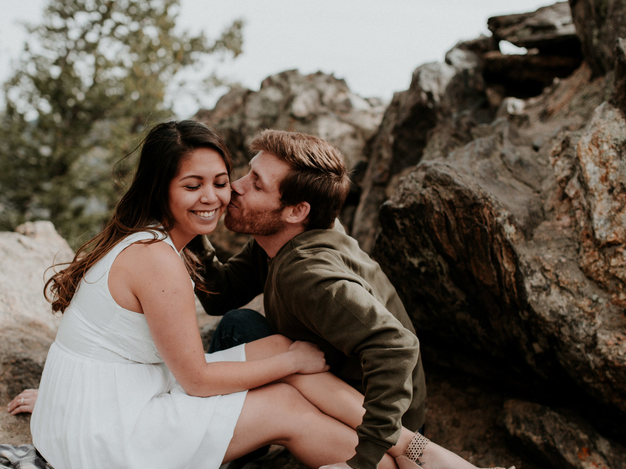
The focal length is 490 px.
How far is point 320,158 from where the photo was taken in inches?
120

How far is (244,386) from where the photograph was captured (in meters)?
2.53

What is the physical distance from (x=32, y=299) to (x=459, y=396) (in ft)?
12.8

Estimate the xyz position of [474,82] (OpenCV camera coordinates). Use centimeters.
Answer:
(203, -193, 671)

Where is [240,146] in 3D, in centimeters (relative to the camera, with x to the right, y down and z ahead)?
(-117, -139, 788)

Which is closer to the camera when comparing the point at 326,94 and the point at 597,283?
the point at 597,283

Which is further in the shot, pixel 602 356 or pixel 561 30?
pixel 561 30

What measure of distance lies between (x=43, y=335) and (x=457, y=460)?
344cm

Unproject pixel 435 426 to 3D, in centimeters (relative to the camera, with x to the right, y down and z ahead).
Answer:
(97, 154, 402)

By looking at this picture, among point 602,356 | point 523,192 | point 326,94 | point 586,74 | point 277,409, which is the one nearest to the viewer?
point 277,409

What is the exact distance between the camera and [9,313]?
400 centimetres

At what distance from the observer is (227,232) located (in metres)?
7.26

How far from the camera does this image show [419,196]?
3414 millimetres

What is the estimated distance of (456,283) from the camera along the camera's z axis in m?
3.54

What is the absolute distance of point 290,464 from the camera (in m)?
3.53

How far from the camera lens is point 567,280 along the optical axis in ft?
10.5

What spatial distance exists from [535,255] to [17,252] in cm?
450

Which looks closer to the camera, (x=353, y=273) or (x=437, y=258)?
(x=353, y=273)

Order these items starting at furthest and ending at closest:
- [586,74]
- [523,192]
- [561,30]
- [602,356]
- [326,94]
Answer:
[326,94]
[561,30]
[586,74]
[523,192]
[602,356]

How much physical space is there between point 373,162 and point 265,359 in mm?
4298

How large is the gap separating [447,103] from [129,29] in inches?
511

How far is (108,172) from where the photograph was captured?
14.0 m

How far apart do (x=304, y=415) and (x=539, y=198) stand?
2.27 metres
